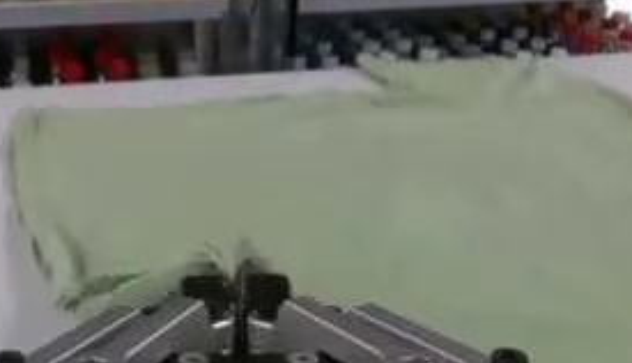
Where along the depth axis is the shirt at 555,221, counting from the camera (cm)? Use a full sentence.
The shirt at 555,221 appears at a camera distance of 54 cm.

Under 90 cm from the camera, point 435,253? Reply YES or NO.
YES

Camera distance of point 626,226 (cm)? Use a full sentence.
The distance between the lens and point 626,226 is 54 cm.

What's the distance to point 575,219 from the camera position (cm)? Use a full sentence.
Point 575,219 appears at a camera distance of 54 cm.

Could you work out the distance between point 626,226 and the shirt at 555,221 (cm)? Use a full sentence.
distance from point 626,226 to the shirt at 555,221 is roughly 5 cm

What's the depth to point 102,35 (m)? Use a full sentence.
The camera sees point 102,35 at a depth of 1.30 m.

